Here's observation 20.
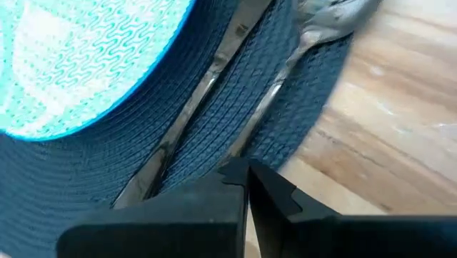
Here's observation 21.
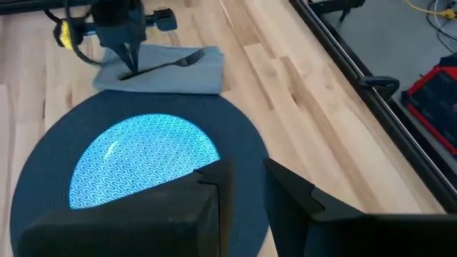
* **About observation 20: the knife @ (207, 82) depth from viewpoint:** 13.2 cm
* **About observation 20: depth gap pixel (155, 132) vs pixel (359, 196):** 3.8 cm
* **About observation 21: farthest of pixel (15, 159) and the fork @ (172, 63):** the fork @ (172, 63)
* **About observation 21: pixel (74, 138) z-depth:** 37.6 cm
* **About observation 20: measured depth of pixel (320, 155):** 10.7 cm
